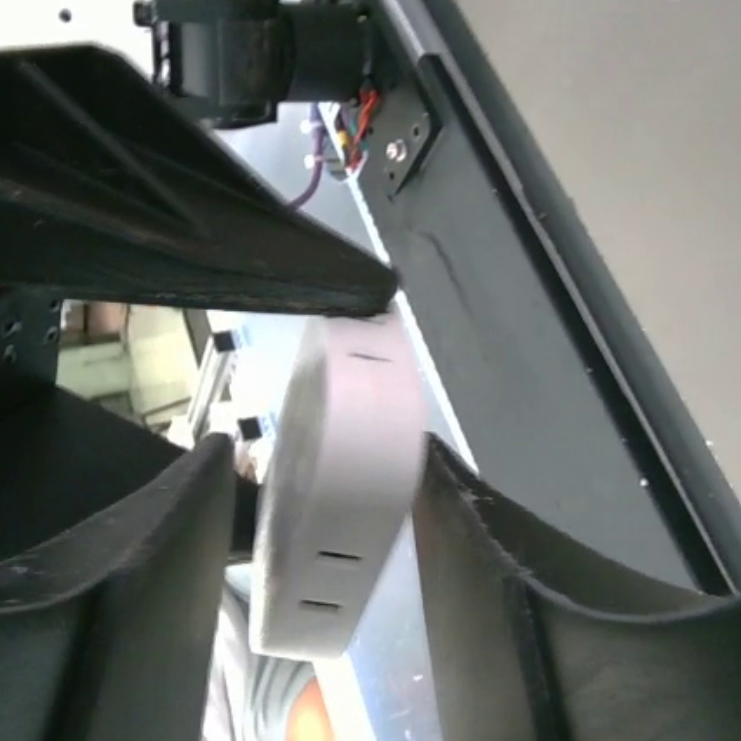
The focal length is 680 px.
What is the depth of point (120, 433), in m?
0.178
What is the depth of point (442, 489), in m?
0.111
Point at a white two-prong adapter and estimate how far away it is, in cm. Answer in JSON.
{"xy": [331, 467], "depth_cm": 10.5}
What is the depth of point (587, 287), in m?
0.333
